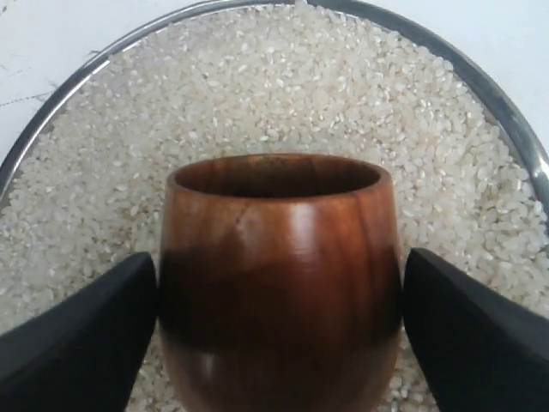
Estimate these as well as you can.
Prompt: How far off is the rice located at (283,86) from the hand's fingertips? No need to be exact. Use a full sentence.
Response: The rice located at (283,86) sits 9 centimetres from the gripper's fingertips.

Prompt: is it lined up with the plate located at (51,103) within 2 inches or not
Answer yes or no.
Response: No

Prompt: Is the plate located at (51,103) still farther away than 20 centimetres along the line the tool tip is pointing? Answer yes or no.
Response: No

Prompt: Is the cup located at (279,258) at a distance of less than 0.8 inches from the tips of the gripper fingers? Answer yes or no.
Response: No

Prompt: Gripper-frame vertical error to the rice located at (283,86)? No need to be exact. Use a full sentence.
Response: The gripper's vertical error to the rice located at (283,86), expressed in its own frame, is 5 centimetres up.

